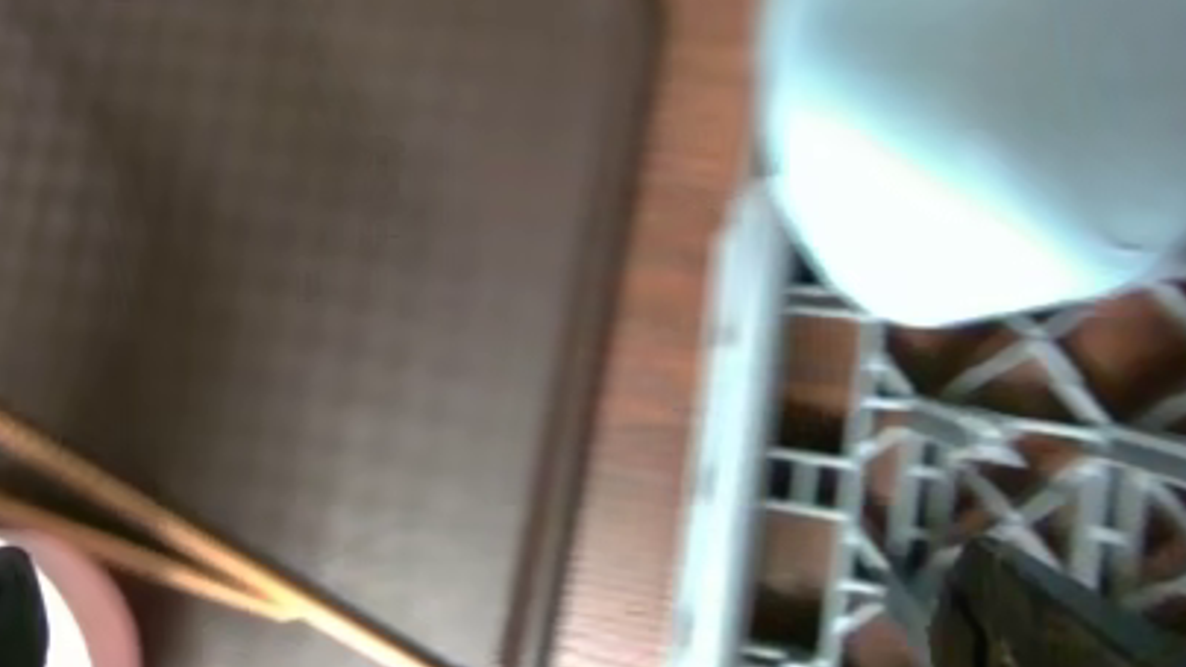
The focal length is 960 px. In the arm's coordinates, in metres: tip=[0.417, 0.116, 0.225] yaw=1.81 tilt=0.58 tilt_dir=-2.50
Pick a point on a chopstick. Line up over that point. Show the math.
Chopstick: at (4, 430)
Where the gripper would land: (654, 451)
Offset right in the image ~ -0.256 m
Offset up in the image ~ 0.003 m
Image right, in the arm's axes = (cos(yaw), sin(yaw)) = (cos(1.81), sin(1.81)) = (-0.237, 0.972)
Image up, in the arm's axes = (-sin(yaw), cos(yaw)) = (-0.972, -0.237)
Move = offset right * image right + offset up * image up = -0.256 * (-0.237, 0.972) + 0.003 * (-0.972, -0.237) = (0.058, -0.250) m
Goal = tip + move = (0.417, 0.116) + (0.058, -0.250) = (0.475, -0.134) m
Length of the move = sqrt(0.058**2 + (-0.250)**2) = 0.257 m
Already lined up (within 0.02 m)? 0.257 >= 0.02, so no
